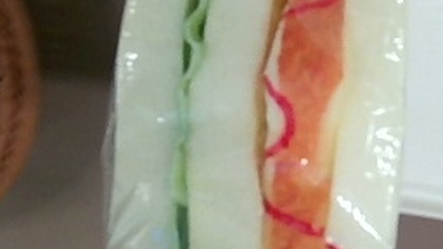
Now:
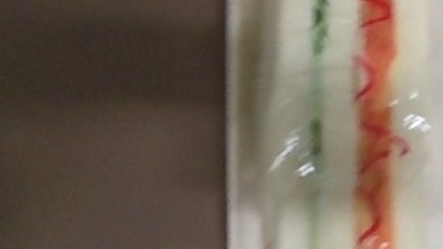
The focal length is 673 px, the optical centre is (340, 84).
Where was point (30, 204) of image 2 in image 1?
hidden
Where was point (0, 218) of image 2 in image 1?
hidden
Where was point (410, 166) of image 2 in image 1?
moved
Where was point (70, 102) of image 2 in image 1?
hidden
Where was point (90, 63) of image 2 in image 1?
out of view
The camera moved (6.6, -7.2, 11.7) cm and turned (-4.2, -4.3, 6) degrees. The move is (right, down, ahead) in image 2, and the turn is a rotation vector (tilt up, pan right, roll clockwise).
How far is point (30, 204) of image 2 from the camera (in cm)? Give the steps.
In image 1: hidden, so can't triangulate
Depth ≈ 32.1 cm
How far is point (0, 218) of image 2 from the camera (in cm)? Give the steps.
In image 1: hidden, so can't triangulate
Depth ≈ 32.5 cm
